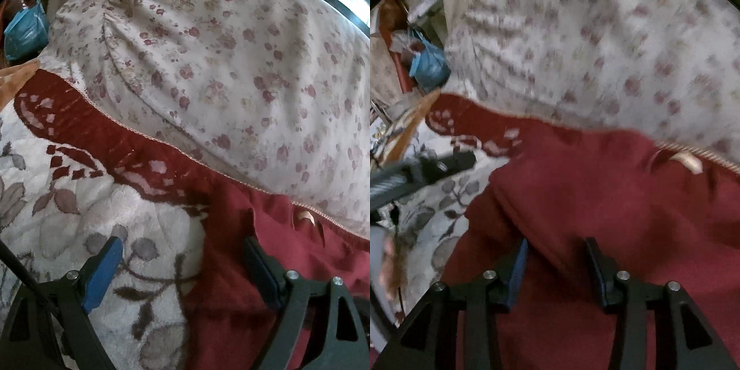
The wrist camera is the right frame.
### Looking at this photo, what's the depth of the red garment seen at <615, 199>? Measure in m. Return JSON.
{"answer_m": 0.144}

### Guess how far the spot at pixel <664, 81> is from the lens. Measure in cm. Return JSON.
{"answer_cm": 17.4}

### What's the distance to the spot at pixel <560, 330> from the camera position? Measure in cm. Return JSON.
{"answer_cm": 8.6}

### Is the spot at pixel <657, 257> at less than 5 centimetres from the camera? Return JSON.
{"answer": false}

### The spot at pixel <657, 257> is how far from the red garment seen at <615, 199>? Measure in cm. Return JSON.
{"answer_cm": 6.2}

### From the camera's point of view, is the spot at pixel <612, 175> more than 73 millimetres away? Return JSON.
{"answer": true}

